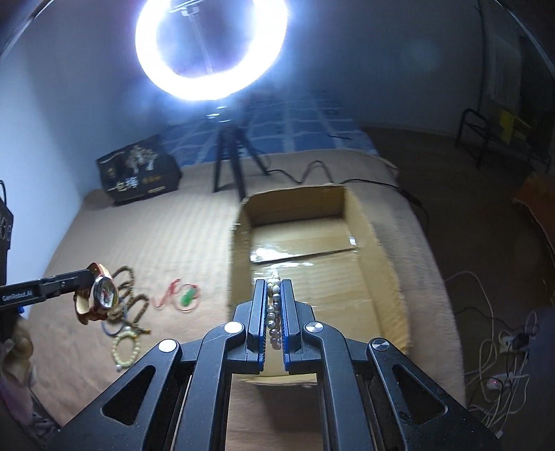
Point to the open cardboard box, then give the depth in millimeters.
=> x=385, y=277, 218 millimetres
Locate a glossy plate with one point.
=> glossy plate not visible
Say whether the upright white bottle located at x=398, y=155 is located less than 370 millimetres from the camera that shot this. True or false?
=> not in frame
